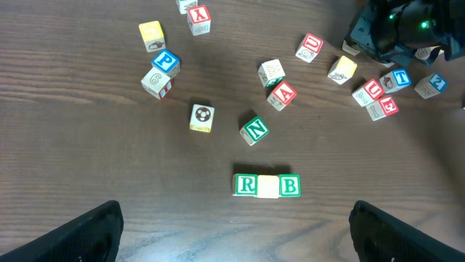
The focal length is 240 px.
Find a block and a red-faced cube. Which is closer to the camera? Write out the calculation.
Block: at (150, 28), depth ≈ 34.7 cm
Red-faced cube: at (310, 46), depth ≈ 38.8 cm
Depths: 34.7 < 38.8
Closer to the camera: block
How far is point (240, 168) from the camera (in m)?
0.35
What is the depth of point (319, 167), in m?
0.37
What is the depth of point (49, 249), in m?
0.06
